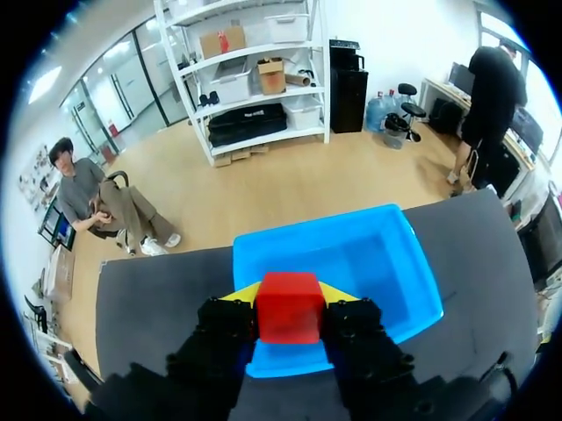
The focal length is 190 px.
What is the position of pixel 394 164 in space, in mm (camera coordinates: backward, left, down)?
(-1401, -929, -443)

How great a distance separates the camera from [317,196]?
1265mm

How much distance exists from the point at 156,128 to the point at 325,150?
9.879 feet

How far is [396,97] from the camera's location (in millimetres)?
1449

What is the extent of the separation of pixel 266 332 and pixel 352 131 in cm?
195.8

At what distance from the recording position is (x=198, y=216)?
126.7 centimetres

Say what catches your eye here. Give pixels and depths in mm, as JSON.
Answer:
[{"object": "red cube", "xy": [290, 307], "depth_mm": 88}, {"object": "blue plastic box", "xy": [361, 263], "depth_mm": 253}]

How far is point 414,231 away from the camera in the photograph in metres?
0.273

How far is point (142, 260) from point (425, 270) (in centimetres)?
48.5

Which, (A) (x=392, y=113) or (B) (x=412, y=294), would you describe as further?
(A) (x=392, y=113)

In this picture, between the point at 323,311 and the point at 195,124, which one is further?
the point at 195,124

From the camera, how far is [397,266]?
9.09 inches

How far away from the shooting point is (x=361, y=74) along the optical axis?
117.7cm

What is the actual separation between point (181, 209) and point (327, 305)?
153.2 centimetres

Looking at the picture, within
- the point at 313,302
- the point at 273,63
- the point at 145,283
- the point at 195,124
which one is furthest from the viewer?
the point at 195,124

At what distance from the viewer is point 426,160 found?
1.416m

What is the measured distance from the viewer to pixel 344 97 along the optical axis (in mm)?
1374

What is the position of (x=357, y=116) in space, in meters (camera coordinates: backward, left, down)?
(-1.545, -0.673, -0.968)
